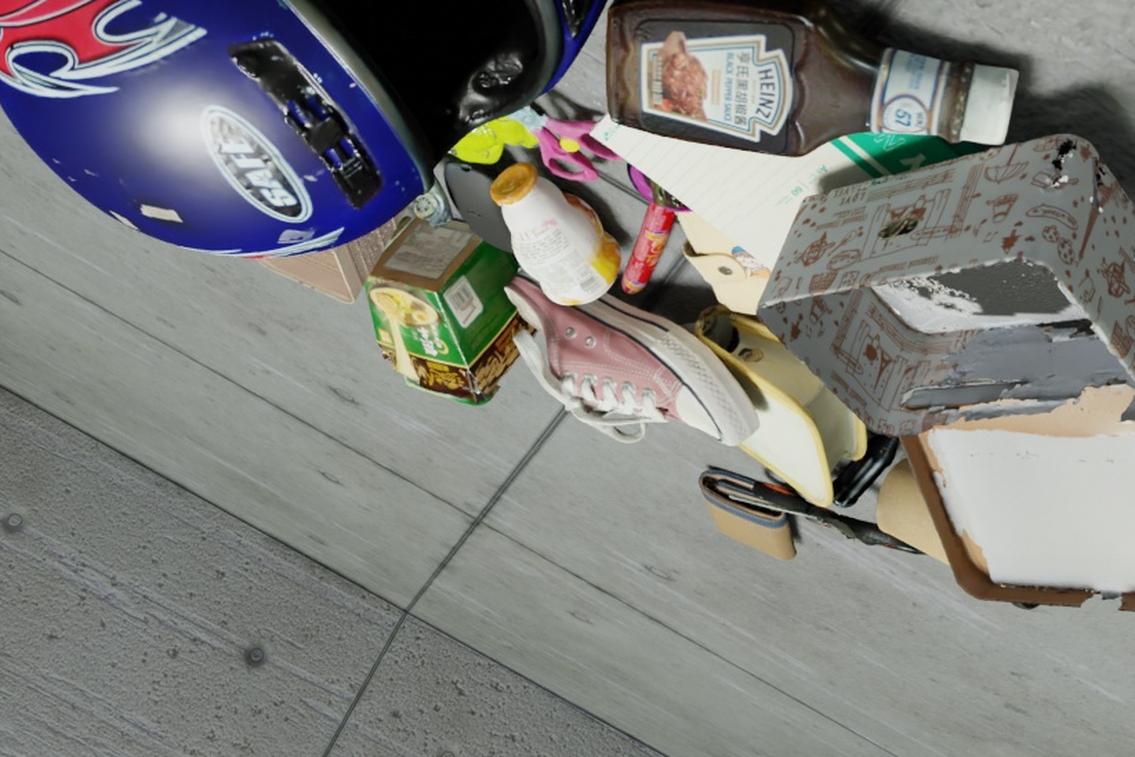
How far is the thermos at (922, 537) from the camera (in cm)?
93.6
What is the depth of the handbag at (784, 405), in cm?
94.9
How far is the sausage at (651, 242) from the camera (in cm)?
87.3
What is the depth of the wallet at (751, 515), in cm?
121.6
